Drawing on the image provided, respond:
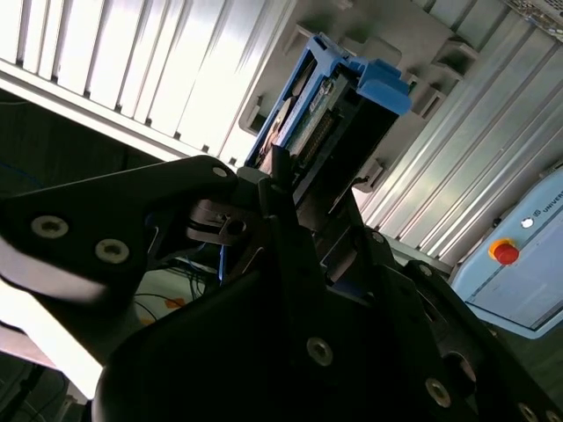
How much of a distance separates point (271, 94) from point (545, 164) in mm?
387

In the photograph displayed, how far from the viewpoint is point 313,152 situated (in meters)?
0.14

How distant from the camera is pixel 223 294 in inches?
3.03

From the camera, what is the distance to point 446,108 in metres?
0.44

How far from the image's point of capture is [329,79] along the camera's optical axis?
0.483ft

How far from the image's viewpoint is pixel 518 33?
39.3 cm

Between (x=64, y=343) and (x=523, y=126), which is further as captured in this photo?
(x=523, y=126)

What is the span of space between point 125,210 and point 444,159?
472 millimetres

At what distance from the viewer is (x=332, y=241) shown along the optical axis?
135 mm

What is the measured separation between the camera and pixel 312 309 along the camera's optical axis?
0.07 meters

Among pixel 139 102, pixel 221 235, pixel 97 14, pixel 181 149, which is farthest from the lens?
pixel 181 149

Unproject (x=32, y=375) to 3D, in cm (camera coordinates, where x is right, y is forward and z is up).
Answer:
(-60.1, 83.7, -40.6)

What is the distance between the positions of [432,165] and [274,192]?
0.42 m

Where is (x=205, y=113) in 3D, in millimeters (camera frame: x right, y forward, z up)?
(-96, 443, 121)

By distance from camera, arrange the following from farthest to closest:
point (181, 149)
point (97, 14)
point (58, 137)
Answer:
1. point (58, 137)
2. point (181, 149)
3. point (97, 14)

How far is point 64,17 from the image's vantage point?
1.273 feet

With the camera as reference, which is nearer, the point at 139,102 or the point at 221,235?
the point at 221,235

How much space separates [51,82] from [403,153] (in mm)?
455

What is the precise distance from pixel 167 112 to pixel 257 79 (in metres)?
0.12

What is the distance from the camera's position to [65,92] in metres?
0.43

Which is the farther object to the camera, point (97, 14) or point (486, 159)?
point (486, 159)

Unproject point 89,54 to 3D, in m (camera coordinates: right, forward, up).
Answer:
(-0.226, 0.408, 0.183)

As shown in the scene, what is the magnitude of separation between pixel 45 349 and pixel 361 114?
0.11 meters
